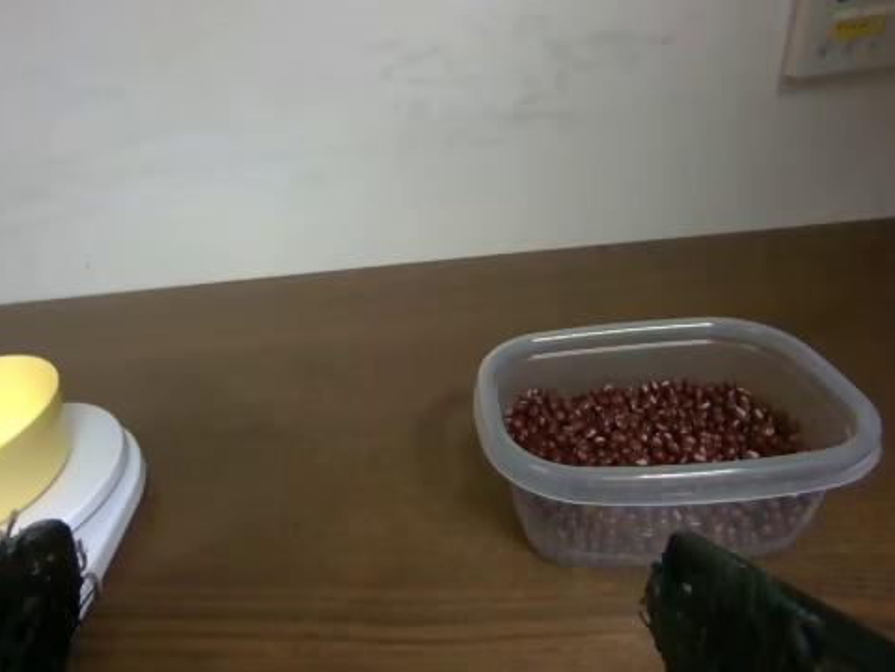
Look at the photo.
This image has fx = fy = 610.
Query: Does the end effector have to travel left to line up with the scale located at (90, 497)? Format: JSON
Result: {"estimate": true}
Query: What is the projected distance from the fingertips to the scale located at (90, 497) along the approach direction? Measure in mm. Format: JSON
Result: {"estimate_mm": 181}
